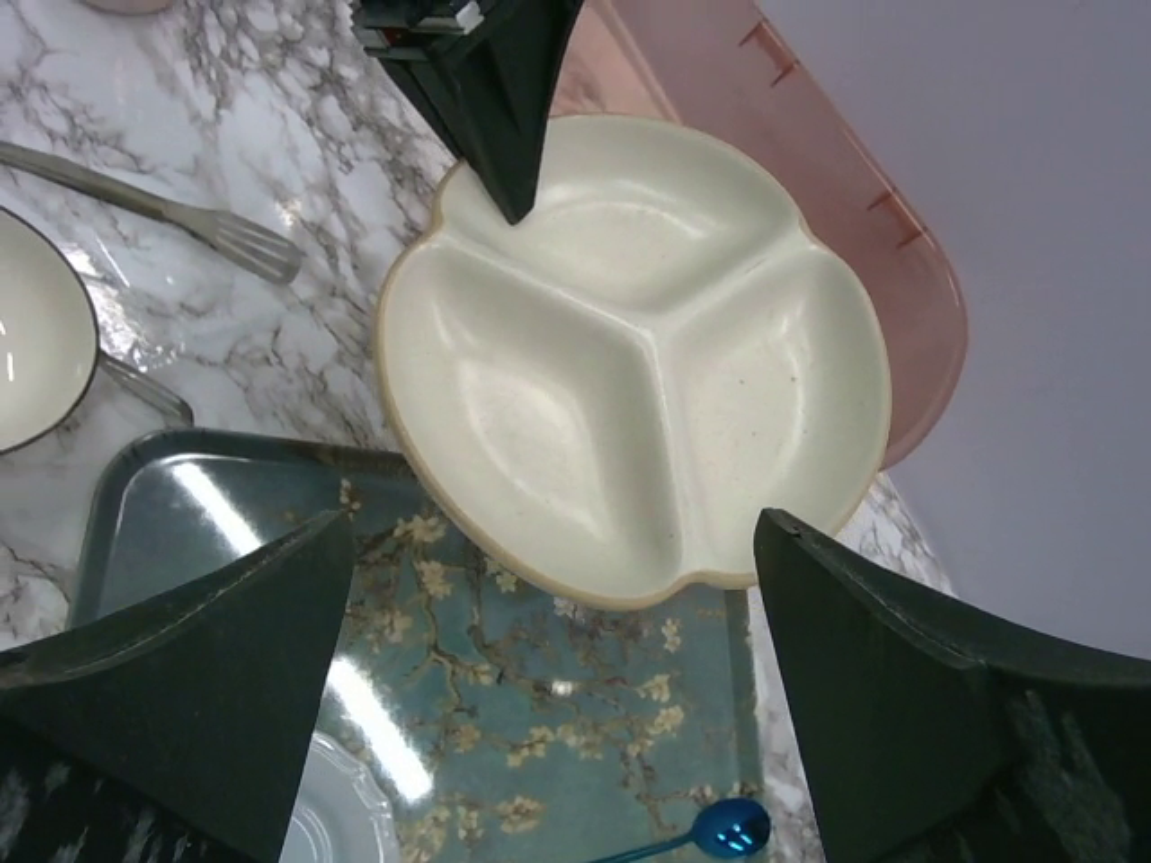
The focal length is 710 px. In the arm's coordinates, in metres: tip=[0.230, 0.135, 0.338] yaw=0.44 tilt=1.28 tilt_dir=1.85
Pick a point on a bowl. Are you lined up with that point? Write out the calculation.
Bowl: pixel (628, 360)
Going straight down, the gripper lands at: (304, 642)
Offset right in the picture ≈ 0.075 m
Offset up in the picture ≈ 0.094 m
Picture right, in the arm's axes = (cos(yaw), sin(yaw)) = (cos(0.44), sin(0.44)) = (0.905, 0.426)
Picture up, in the arm's axes = (-sin(yaw), cos(yaw)) = (-0.426, 0.905)
Move = offset right × picture right + offset up × picture up = 0.075 × (0.905, 0.426) + 0.094 × (-0.426, 0.905) = (0.028, 0.117) m
Target = tip + move = (0.230, 0.135) + (0.028, 0.117) = (0.258, 0.252) m
Length of the move = √(0.028² + 0.117²) = 0.120 m
Lined up (within 0.02 m)? 0.120 ≥ 0.02, so no
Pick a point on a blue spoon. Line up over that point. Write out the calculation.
Blue spoon: pixel (729, 829)
Going straight down, the gripper lands at: (304, 642)
Offset right in the picture ≈ 0.297 m
Offset up in the picture ≈ -0.119 m
Picture right, in the arm's axes = (cos(yaw), sin(yaw)) = (cos(0.44), sin(0.44)) = (0.905, 0.426)
Picture up, in the arm's axes = (-sin(yaw), cos(yaw)) = (-0.426, 0.905)
Move = offset right × picture right + offset up × picture up = 0.297 × (0.905, 0.426) + (-0.119) × (-0.426, 0.905) = (0.319, 0.019) m
Target = tip + move = (0.230, 0.135) + (0.319, 0.019) = (0.549, 0.154) m
Length of the move = √(0.319² + 0.019²) = 0.320 m
Lined up before the move (within 0.02 m)? 0.320 ≥ 0.02, so no
